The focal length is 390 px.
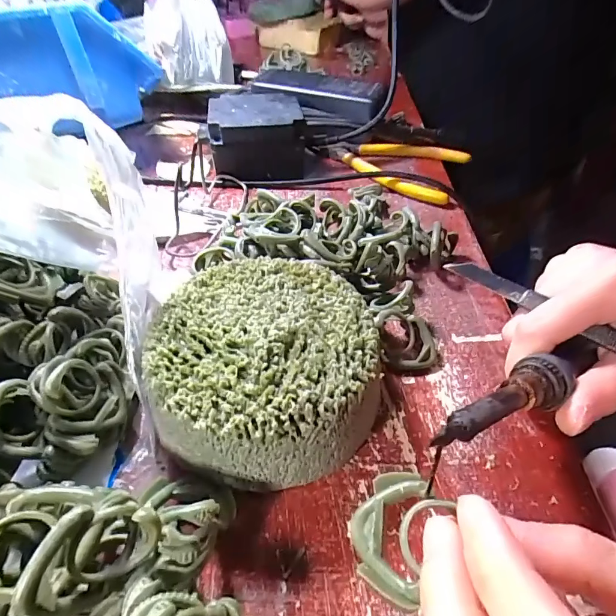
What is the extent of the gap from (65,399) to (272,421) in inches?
3.57

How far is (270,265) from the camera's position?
199 mm

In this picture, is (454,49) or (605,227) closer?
(454,49)

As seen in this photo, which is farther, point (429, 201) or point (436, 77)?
point (436, 77)

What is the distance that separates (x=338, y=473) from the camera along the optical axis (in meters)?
0.171

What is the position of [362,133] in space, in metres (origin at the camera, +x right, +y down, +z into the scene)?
(0.049, -0.156, 0.353)

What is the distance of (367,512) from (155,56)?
1.469 ft

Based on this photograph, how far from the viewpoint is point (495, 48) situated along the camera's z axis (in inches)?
14.10

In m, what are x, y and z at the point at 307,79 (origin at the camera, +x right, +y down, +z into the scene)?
(0.000, -0.227, 0.391)

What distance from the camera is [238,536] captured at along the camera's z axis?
153mm

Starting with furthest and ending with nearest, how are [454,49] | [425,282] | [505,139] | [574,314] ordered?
1. [454,49]
2. [505,139]
3. [425,282]
4. [574,314]

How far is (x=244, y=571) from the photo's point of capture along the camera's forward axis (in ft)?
0.477

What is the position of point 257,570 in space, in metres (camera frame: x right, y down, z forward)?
(-0.019, 0.097, 0.146)

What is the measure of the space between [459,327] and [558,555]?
14.2cm

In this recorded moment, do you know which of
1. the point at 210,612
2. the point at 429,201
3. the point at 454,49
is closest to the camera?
the point at 210,612

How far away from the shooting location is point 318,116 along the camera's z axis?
0.347 metres

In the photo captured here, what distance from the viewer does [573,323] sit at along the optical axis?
165 millimetres

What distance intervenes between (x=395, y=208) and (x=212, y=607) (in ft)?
0.943

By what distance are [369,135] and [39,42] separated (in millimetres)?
262

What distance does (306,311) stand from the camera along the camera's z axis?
0.178m

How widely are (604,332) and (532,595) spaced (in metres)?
0.128

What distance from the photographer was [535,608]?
0.261 feet

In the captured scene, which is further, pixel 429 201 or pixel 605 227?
pixel 605 227
